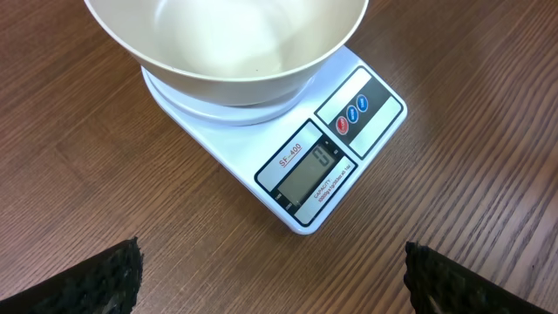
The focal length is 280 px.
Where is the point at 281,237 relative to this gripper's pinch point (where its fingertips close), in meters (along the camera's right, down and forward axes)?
(0.002, 0.029, 0.129)

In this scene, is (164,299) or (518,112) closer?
(164,299)

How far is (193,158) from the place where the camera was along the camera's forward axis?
23.2cm

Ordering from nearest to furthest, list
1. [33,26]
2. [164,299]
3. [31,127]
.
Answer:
[164,299], [31,127], [33,26]

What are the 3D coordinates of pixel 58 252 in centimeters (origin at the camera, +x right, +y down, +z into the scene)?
(-15.8, 6.8, 20.1)

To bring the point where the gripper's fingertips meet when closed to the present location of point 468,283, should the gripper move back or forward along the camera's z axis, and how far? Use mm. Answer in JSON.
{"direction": "back", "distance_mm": 27}

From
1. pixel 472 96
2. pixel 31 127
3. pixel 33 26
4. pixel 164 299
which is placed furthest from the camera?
pixel 472 96

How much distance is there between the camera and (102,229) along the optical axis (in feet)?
0.685

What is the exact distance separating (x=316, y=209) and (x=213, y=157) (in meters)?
0.094

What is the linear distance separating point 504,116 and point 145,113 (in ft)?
1.136

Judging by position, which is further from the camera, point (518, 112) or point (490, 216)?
point (518, 112)

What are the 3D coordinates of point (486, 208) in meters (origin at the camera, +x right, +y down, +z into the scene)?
(0.189, 0.045, 0.256)

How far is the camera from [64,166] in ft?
0.714

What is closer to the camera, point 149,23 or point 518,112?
point 149,23

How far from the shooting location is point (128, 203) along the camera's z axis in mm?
216

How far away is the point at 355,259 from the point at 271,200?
0.086 metres

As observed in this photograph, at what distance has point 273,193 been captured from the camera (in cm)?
21.2

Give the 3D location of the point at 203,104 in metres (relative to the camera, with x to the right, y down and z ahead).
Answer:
(-0.055, -0.039, 0.205)

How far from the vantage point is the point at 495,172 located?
0.875 feet

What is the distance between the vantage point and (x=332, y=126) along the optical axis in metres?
0.233

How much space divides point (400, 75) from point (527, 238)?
0.620 ft

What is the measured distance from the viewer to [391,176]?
0.251 metres

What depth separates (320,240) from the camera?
8.97 inches

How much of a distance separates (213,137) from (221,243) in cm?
8.2

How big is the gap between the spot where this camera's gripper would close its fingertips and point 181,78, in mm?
99

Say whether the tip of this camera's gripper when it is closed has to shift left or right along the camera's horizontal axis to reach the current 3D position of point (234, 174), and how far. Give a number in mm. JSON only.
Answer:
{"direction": "left", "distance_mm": 33}

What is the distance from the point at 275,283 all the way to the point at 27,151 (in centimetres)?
21.7
